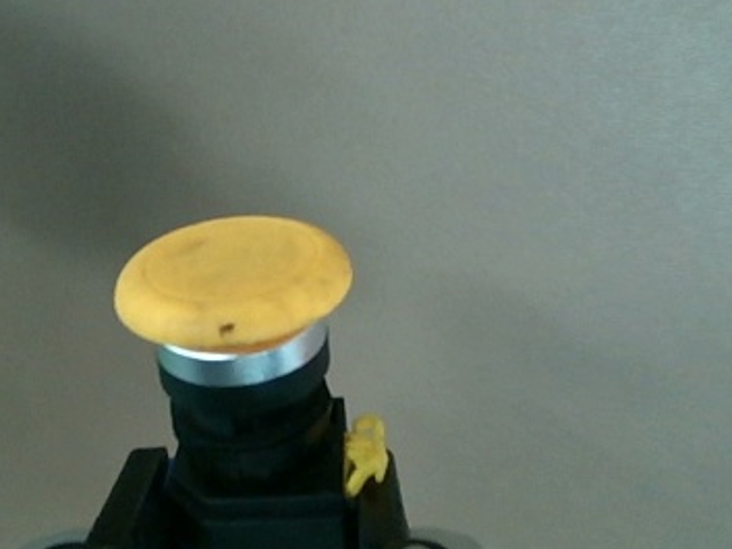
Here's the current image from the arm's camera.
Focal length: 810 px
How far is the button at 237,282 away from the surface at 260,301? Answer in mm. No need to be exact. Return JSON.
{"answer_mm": 7}
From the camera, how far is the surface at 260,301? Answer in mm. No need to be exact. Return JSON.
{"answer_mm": 124}
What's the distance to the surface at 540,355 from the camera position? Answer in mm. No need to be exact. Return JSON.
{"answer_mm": 297}
